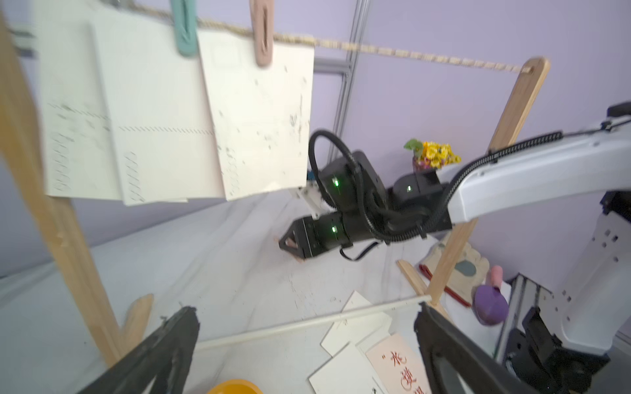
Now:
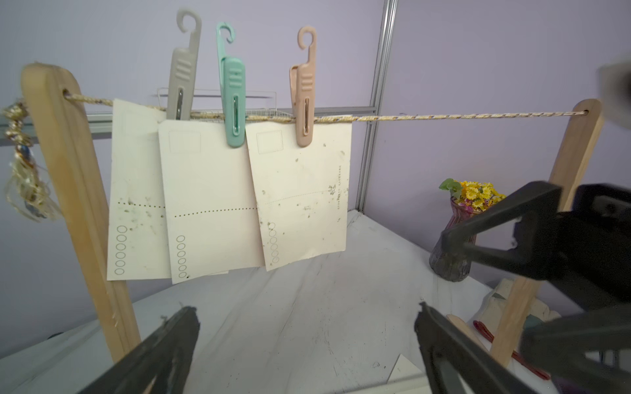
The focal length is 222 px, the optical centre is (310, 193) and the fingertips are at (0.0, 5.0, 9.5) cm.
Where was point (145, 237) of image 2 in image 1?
[89, 151]
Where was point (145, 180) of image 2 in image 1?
[82, 82]
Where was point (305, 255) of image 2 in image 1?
[266, 188]
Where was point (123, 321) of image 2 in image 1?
[73, 243]
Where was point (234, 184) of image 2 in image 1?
[187, 101]
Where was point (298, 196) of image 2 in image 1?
[258, 124]
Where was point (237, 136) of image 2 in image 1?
[188, 43]
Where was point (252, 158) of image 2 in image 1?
[207, 72]
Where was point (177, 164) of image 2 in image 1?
[119, 67]
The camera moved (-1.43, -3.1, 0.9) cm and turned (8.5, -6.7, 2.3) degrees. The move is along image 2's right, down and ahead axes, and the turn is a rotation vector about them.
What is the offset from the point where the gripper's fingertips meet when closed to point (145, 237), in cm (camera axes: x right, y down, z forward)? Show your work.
In image 1: (89, 151)
Lens distortion: small, but non-square pixels can throw off triangulation
Estimated depth ≈ 18.0 cm
Right of the camera ≈ -13.4 cm
Down from the camera ≈ 3.4 cm
Offset = (right, down, depth) − fingertips = (-13.4, 3.4, 18.0) − (0.0, 5.0, 9.5) = (-13.4, -1.6, 8.5) cm
Between the fingers? no
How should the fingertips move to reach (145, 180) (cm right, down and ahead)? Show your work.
In image 1: (82, 82)
Lens distortion: small, but non-square pixels can throw off triangulation
Estimated depth ≈ 16.3 cm
Right of the camera = (x − centre x) × depth / focal length = (145 − 310) × 16.3 / 222 = -12.1 cm
Down from the camera = (y − centre y) × depth / focal length = (180 − 193) × 16.3 / 222 = -1.0 cm
Offset = (right, down, depth) − fingertips = (-12.1, -1.0, 16.3) − (0.0, 5.0, 9.5) = (-12.1, -6.0, 6.8) cm
Between the fingers? no
